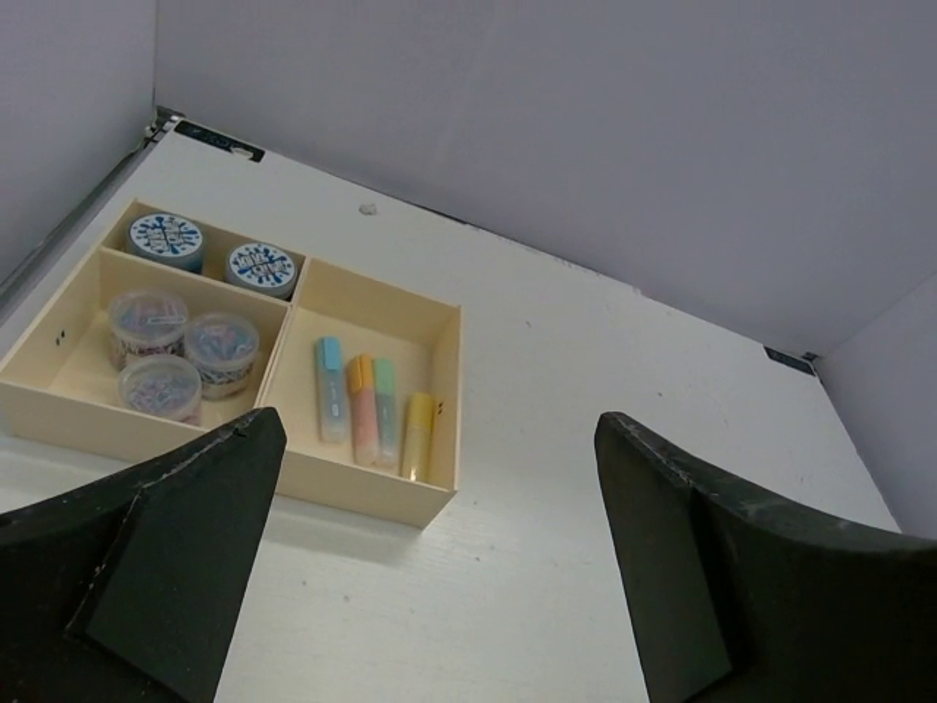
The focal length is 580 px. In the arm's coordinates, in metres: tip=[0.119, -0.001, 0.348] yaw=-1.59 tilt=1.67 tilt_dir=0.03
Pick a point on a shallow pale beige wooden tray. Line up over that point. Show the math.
Shallow pale beige wooden tray: pixel (60, 402)
Where the gripper would land: below the picture
Offset right in the picture ≈ -0.170 m
Offset up in the picture ≈ 0.160 m
Picture right, in the arm's axes = (cos(yaw), sin(yaw)) = (cos(-1.59), sin(-1.59)) = (-0.019, -1.000)
Picture up, in the arm's axes = (-sin(yaw), cos(yaw)) = (1.000, -0.019)
Move = offset right × picture right + offset up × picture up = -0.170 × (-0.019, -1.000) + 0.160 × (1.000, -0.019) = (0.163, 0.167) m
Goal = tip + move = (0.119, -0.001) + (0.163, 0.167) = (0.282, 0.166) m
Length of the move = √(0.163² + 0.167²) = 0.233 m
Already lined up (within 0.02 m)? 0.233 ≥ 0.02, so no
